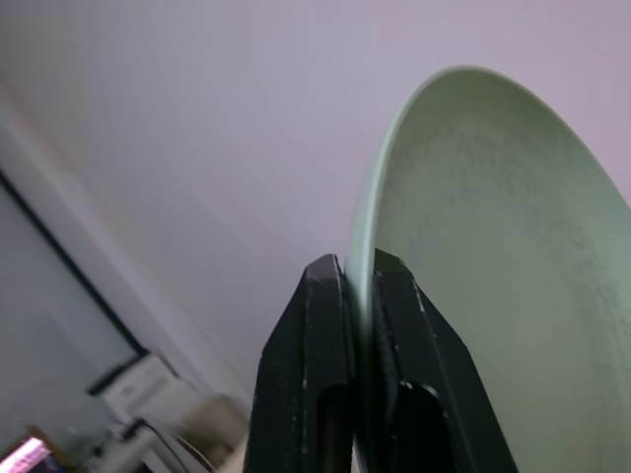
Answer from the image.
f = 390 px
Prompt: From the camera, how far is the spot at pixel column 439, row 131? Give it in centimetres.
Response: 13.9 cm

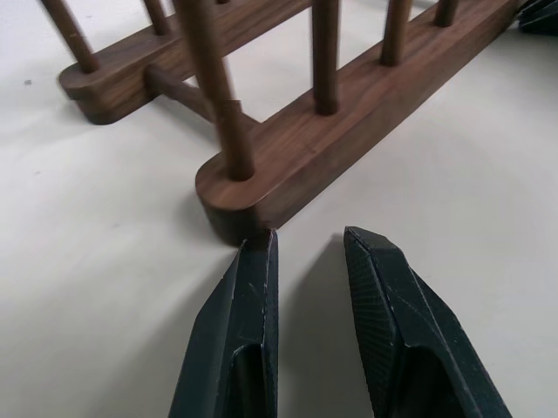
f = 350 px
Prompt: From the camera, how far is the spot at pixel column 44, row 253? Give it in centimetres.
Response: 11.3 cm

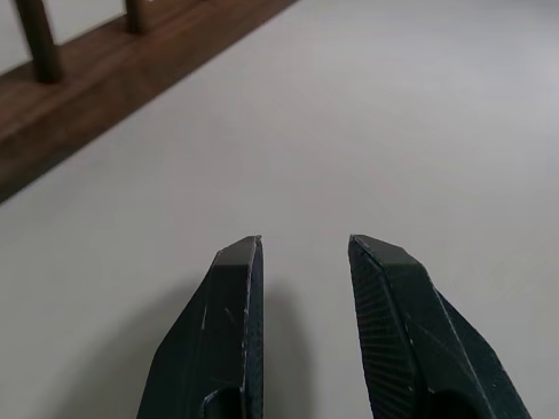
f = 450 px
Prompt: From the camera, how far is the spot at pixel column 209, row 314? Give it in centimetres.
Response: 7.0 cm

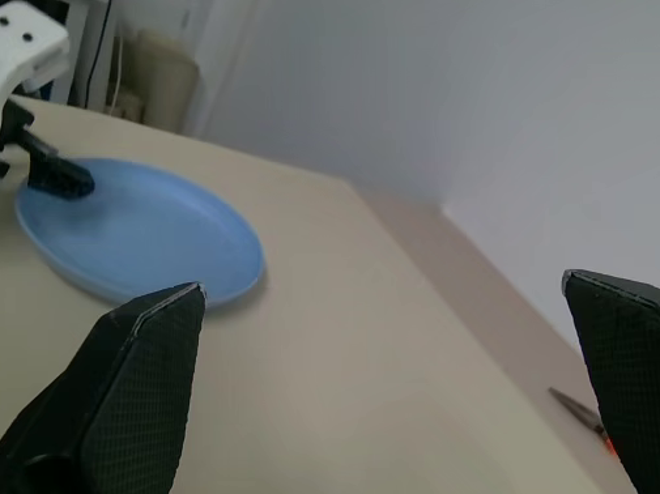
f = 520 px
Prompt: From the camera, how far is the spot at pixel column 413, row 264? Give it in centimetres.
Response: 66.3 cm

